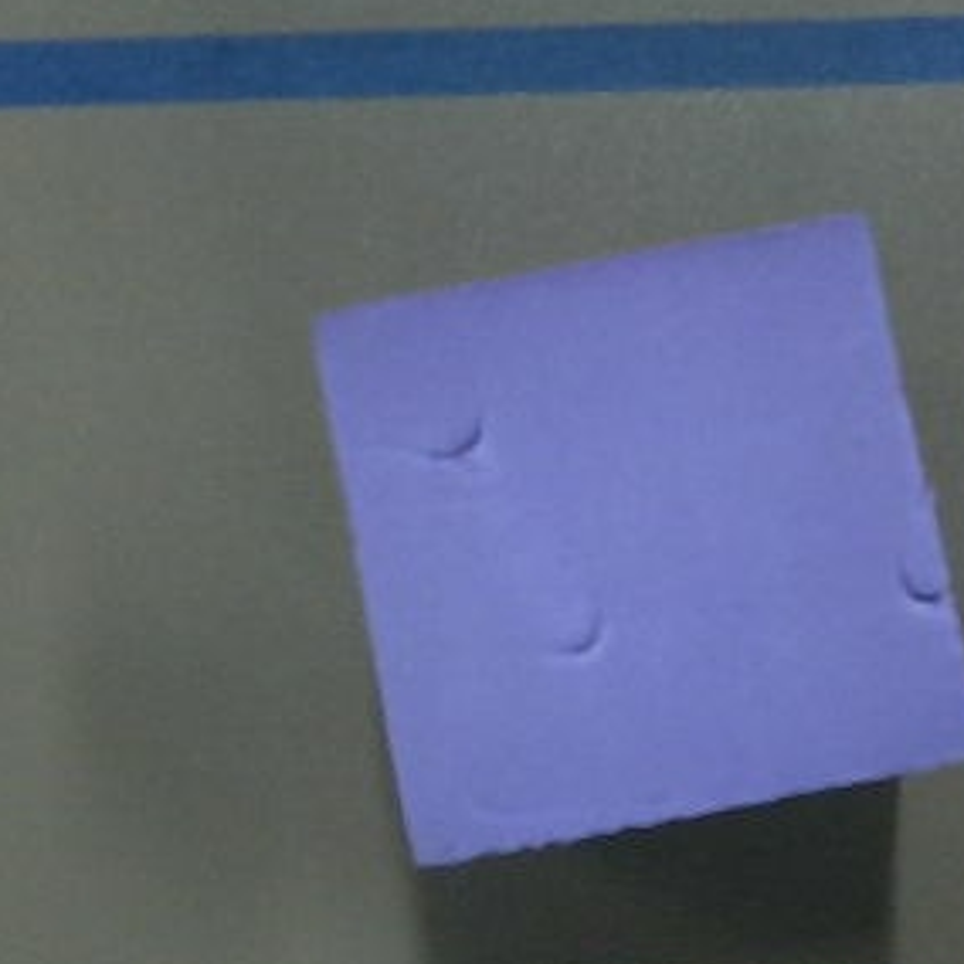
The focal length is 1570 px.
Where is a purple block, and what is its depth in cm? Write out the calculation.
Position in the image: (646, 517)
Edges: (364, 592), (924, 483)
Span in the image = sqrt((924 - 364)^2 + (592 - 483)^2) = 571 px
Physical span: about 6.0 cm
Depth = focal length * physical span / span in the image = 1570 * 6.0 / 571 = 16.5 cm
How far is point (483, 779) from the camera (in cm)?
16.3
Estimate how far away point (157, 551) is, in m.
0.227
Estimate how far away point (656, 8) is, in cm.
23.1
